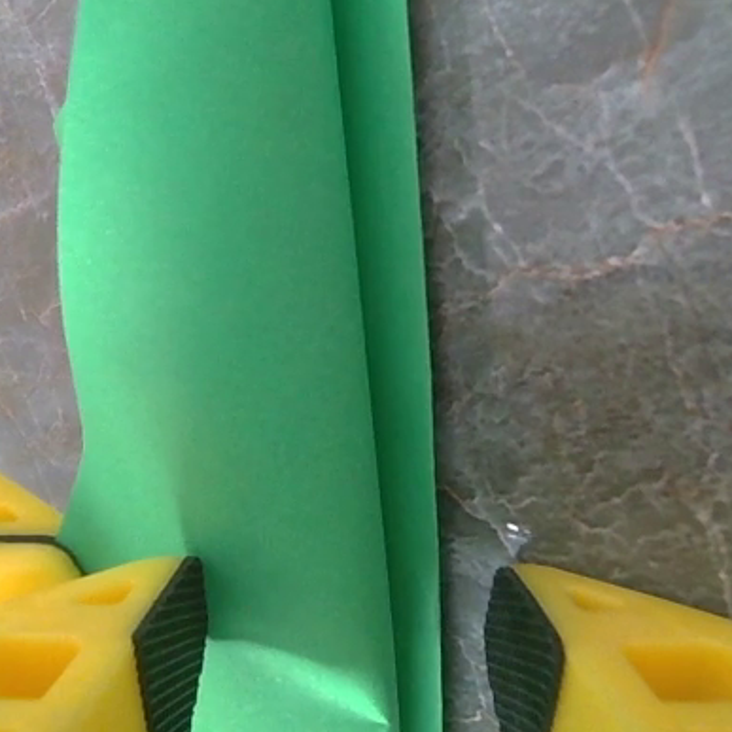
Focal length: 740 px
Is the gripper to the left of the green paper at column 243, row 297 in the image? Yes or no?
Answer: no
